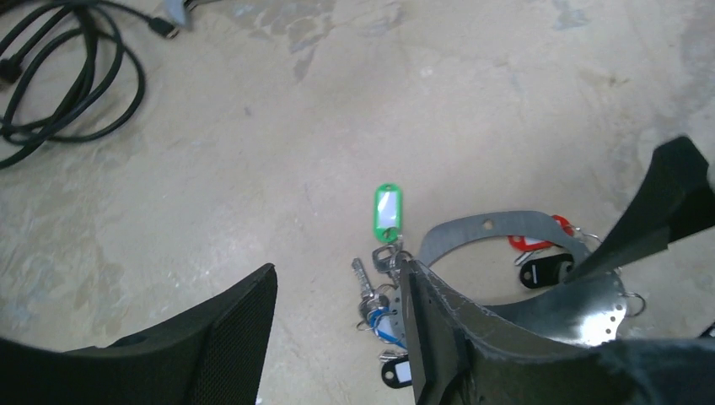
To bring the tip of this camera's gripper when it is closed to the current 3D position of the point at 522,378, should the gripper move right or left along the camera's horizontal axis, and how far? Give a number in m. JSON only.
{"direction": "right", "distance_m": 0.028}

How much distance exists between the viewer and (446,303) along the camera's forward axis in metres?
0.098

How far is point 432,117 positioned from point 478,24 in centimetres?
10.1

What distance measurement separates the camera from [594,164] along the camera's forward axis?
29.4 centimetres

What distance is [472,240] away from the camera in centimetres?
28.6

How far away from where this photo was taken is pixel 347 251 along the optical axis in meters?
0.292

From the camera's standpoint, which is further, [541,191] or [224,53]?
[224,53]

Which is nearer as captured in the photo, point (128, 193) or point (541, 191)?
point (541, 191)

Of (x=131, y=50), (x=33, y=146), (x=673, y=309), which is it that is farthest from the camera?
(x=131, y=50)

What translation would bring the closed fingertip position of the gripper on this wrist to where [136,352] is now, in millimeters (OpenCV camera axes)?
(-25, -3, -95)

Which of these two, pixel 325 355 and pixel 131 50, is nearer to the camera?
pixel 325 355

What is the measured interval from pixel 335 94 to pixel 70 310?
28.6cm

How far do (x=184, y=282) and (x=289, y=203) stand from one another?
0.350 feet

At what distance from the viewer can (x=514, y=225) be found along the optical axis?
28.5 centimetres

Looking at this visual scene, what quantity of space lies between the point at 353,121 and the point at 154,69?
19.7cm

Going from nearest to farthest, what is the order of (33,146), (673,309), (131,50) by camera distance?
(673,309), (33,146), (131,50)

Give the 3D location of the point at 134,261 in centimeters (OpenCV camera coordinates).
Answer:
(-19.1, 4.6, 30.0)

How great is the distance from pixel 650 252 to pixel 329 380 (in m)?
0.224

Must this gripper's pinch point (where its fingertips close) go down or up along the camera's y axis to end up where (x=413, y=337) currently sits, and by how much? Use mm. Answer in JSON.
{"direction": "down", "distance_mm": 20}

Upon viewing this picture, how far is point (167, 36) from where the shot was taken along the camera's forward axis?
1.111 feet

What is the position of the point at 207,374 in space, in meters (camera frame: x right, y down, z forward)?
(-0.031, 0.034, 0.072)

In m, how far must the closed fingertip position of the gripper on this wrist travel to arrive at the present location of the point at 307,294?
0.150

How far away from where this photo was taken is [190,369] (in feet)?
0.212

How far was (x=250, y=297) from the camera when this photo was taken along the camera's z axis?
0.341 feet

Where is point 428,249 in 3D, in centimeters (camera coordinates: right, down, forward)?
(5.2, 3.4, 28.6)

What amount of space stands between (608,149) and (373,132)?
7.69 inches

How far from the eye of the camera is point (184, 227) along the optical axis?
0.996 ft
